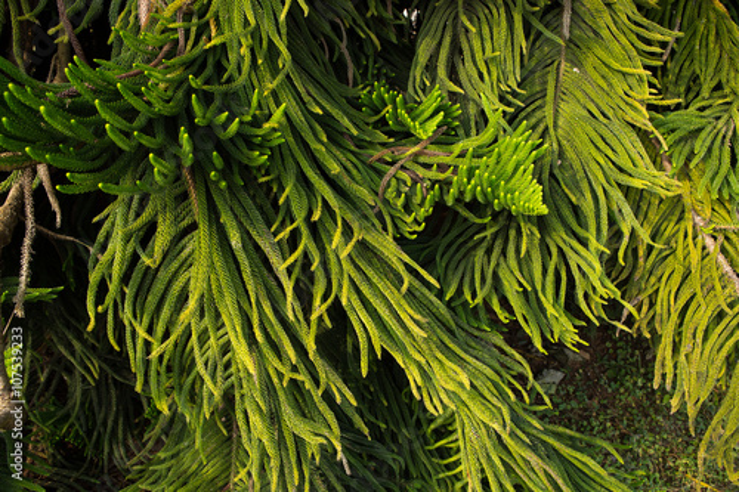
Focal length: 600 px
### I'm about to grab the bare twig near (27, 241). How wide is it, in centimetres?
1.0 centimetres

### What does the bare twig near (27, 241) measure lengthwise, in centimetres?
17.0 centimetres

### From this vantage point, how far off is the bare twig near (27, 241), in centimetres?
68.8 centimetres

